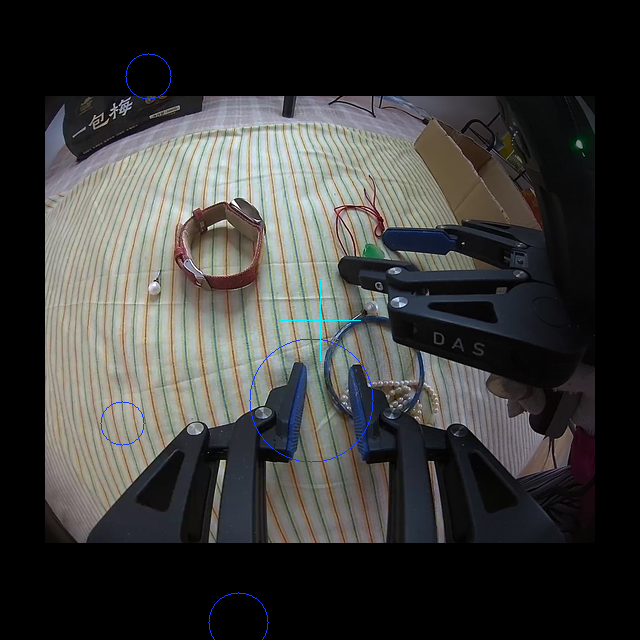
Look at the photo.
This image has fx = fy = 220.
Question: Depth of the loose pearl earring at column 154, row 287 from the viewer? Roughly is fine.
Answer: 4 inches

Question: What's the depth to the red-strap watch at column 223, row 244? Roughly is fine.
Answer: 5 inches

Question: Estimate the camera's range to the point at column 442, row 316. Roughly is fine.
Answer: 3 inches

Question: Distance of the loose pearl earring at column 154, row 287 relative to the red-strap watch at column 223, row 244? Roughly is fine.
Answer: 2 inches

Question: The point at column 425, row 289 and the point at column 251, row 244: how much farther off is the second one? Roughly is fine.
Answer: 2 inches

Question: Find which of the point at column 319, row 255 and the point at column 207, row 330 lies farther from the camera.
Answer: the point at column 319, row 255

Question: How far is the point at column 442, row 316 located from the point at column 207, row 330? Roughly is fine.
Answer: 5 inches

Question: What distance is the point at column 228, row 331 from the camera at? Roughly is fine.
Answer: 5 inches

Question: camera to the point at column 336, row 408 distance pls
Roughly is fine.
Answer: 5 inches

